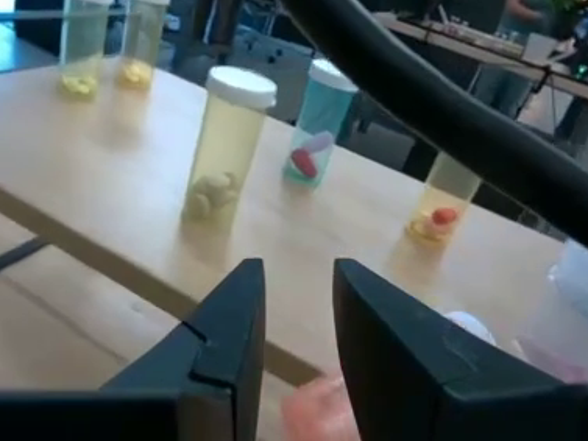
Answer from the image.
I need the width of the yellowish vial at <239, 88>.
2.3 centimetres
What would the yellowish vial at <239, 88> measure tip to tip?
6.5 centimetres
